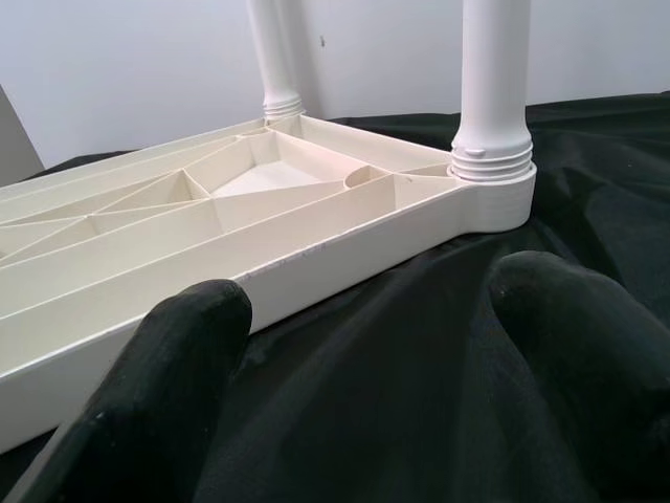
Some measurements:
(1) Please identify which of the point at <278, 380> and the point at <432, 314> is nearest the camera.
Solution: the point at <278, 380>
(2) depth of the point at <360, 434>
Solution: 15.7 centimetres
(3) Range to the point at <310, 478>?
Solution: 14.3 centimetres
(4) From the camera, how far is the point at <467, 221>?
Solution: 27.7 centimetres
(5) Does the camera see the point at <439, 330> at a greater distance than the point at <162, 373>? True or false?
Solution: true
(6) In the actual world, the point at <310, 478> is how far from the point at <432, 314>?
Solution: 10.5 centimetres
